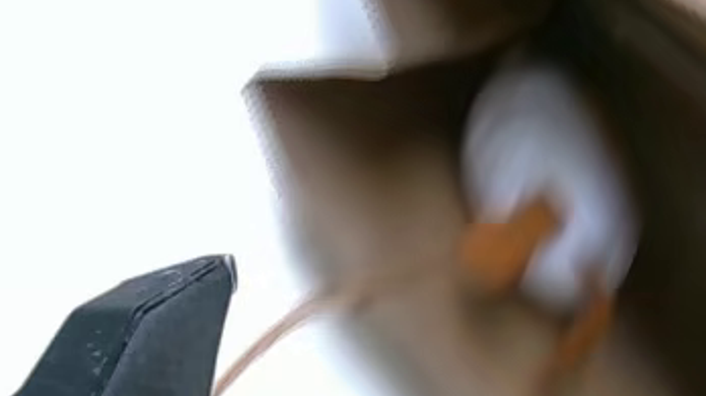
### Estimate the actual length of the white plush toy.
Roughly 82 mm.

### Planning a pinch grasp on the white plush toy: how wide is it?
Roughly 50 mm.

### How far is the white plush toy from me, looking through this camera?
Roughly 240 mm.

